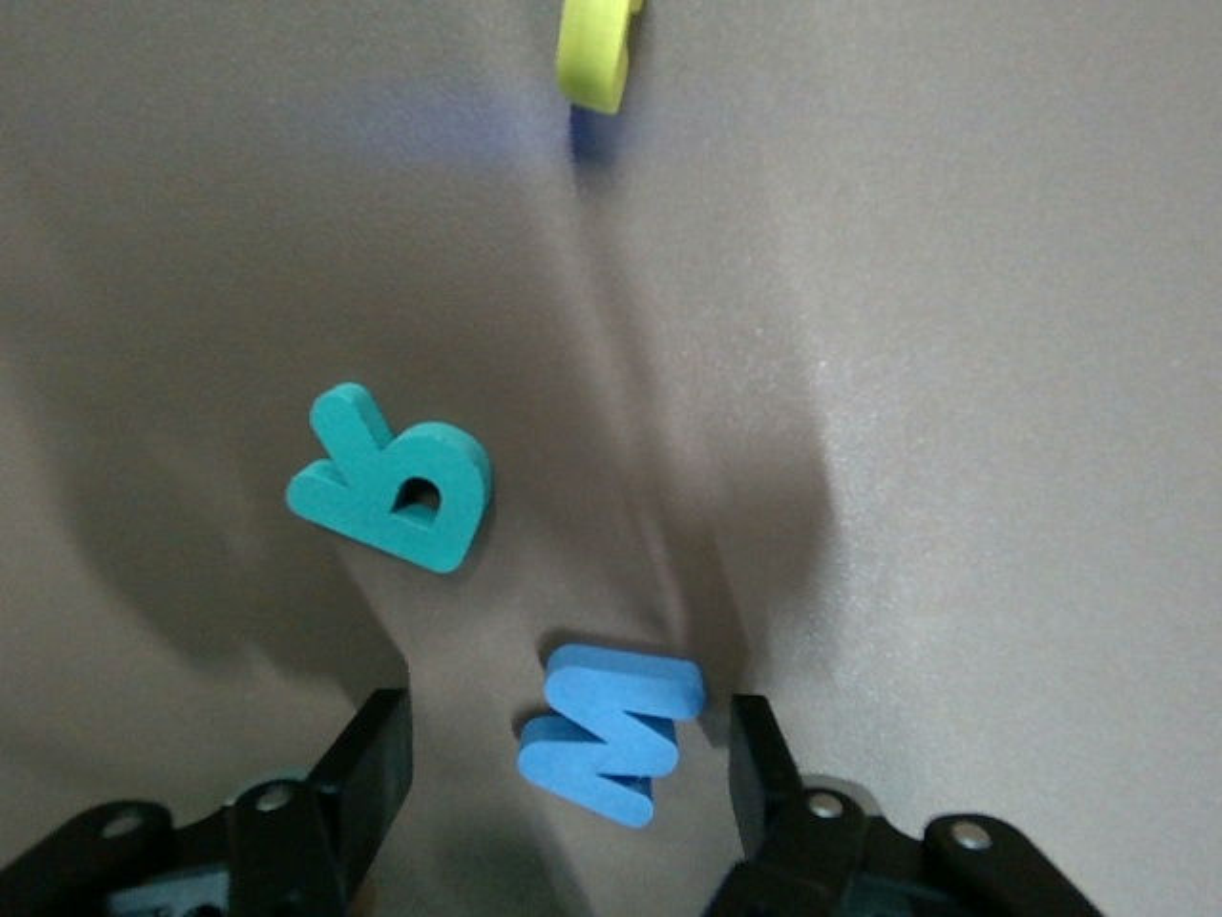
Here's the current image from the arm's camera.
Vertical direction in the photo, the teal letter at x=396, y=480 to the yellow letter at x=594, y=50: up.
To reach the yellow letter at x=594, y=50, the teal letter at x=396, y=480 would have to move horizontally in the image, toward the right.
